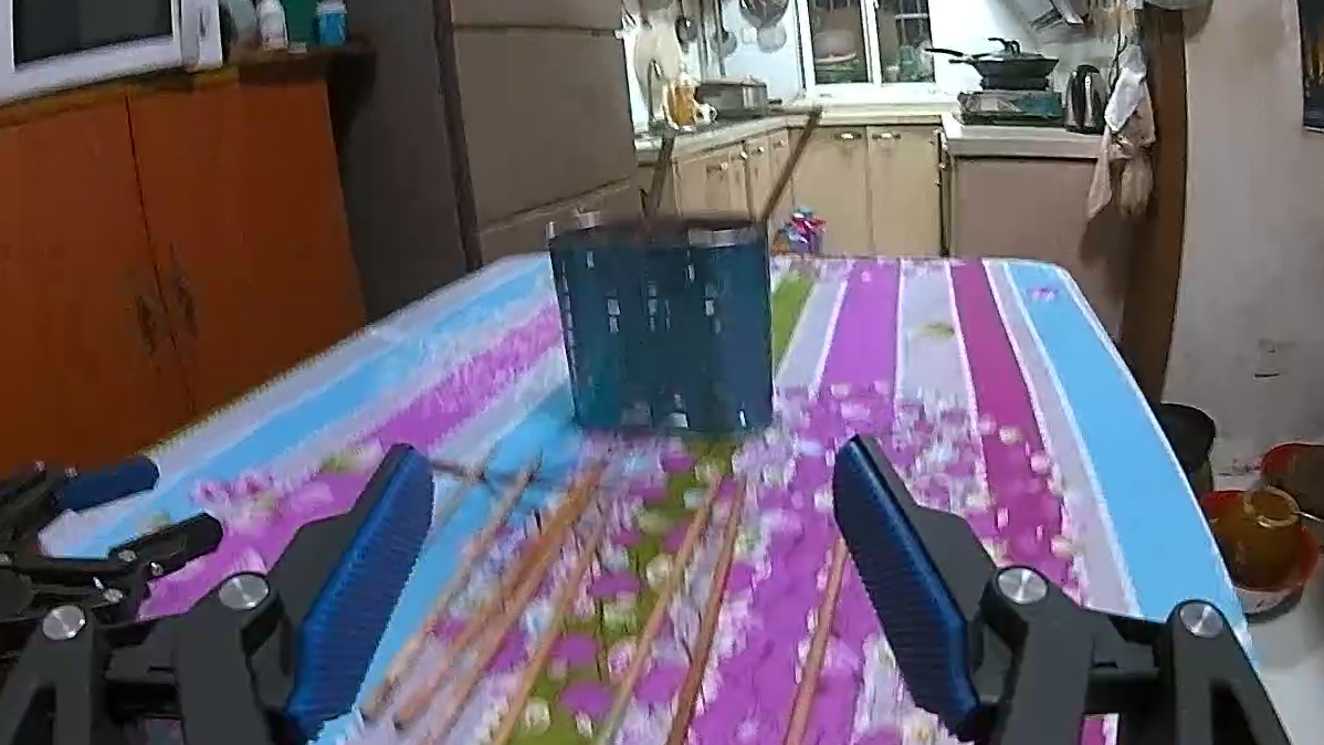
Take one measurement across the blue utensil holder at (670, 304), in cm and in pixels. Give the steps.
Real size: about 13.8 cm
Edge pixels: (564, 327), (770, 327)
Size in the image = 770 - 564 = 206 px
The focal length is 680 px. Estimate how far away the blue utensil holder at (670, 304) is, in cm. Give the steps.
Distance = focal length * real size / size in the image = 680 * 13.8 / 206 = 45.6 cm
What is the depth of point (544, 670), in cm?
26.4
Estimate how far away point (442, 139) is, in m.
1.135
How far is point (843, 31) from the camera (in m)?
3.491
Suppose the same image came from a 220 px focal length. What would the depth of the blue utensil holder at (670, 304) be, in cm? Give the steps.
Distance = focal length * real size / size in the image = 220 * 13.8 / 206 = 14.7 cm
